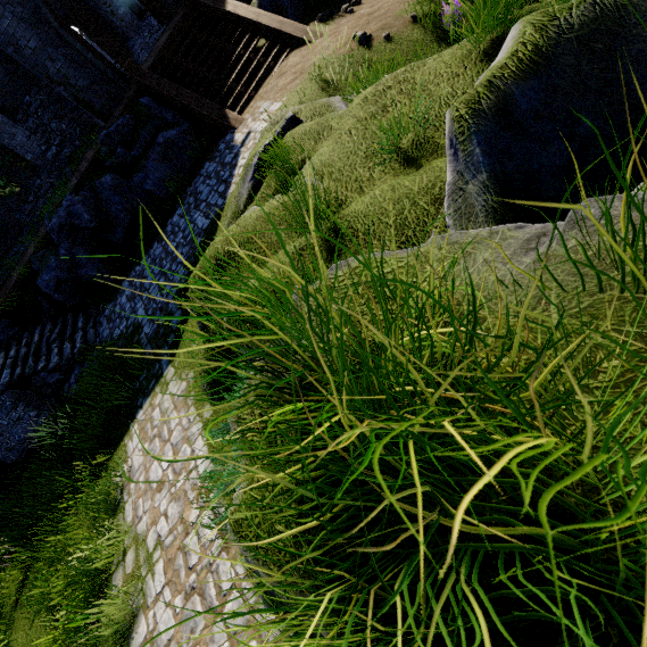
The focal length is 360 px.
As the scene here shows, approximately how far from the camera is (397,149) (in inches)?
170

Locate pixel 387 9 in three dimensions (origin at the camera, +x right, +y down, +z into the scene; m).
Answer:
(1.66, -8.22, 9.75)

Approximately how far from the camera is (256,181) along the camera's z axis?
7032mm

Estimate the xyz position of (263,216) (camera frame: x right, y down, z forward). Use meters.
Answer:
(-0.81, -1.43, 4.89)

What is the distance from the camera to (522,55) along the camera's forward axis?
2.48 metres

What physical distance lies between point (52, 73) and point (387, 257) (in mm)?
16394

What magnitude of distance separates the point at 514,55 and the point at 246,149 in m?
7.80

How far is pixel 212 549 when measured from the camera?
3.89m

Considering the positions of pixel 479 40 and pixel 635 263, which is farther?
pixel 479 40

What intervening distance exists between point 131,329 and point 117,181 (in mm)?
4959

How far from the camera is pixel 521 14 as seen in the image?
13.8 ft

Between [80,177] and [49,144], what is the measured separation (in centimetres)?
561

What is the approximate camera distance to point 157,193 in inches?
429

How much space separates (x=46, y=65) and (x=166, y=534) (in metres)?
15.6

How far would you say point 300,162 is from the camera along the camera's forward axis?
20.4 feet

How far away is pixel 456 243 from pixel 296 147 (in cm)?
555

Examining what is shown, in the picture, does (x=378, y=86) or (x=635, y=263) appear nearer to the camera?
(x=635, y=263)

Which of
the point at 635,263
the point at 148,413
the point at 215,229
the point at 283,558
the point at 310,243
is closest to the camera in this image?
the point at 635,263

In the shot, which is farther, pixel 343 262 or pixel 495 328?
pixel 343 262

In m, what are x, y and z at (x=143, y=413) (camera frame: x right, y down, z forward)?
(-3.38, 1.69, 6.72)

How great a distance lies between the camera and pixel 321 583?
1.24 metres

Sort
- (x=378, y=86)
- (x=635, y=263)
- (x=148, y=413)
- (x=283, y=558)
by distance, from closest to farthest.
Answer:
(x=635, y=263) < (x=283, y=558) < (x=378, y=86) < (x=148, y=413)

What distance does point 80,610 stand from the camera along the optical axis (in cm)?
500
